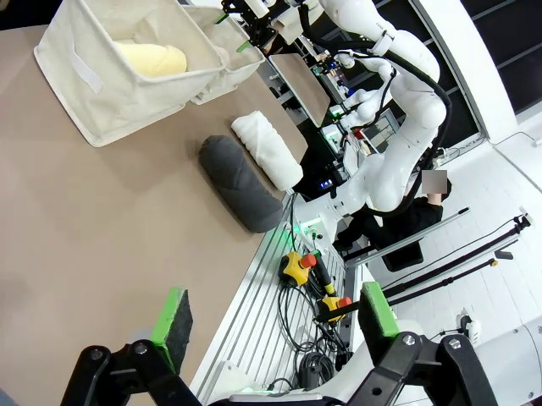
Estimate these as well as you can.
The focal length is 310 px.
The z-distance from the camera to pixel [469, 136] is 388 cm.
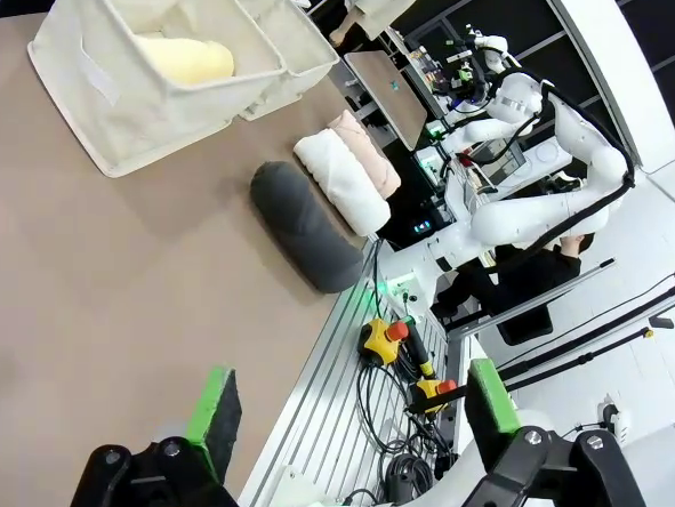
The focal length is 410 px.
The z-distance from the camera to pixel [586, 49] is 323 cm.
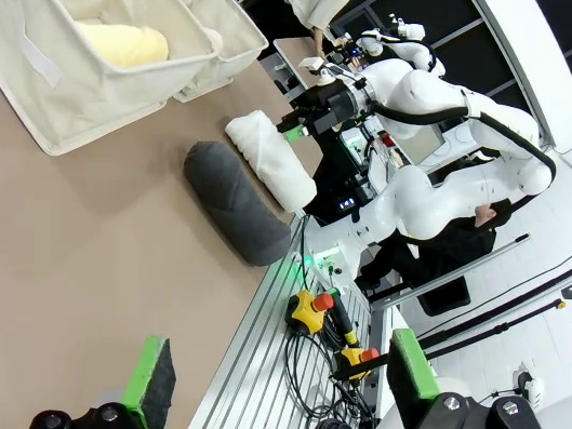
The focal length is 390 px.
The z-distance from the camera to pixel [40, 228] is 33 cm.
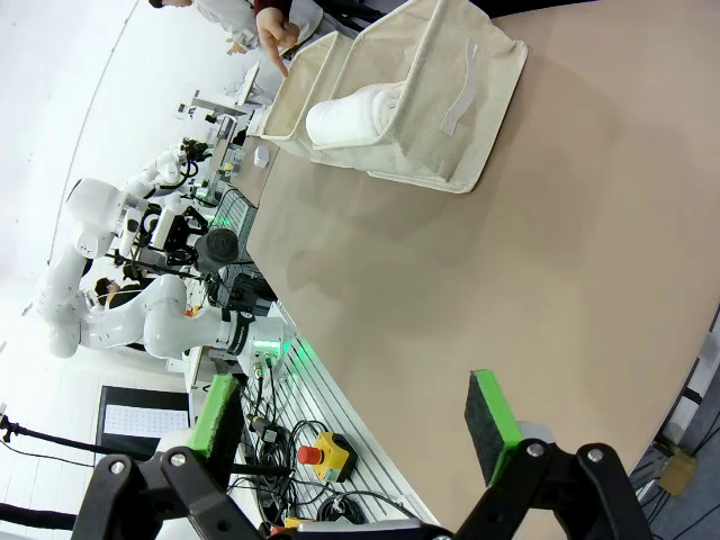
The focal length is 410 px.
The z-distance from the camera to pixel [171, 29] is 397 cm.
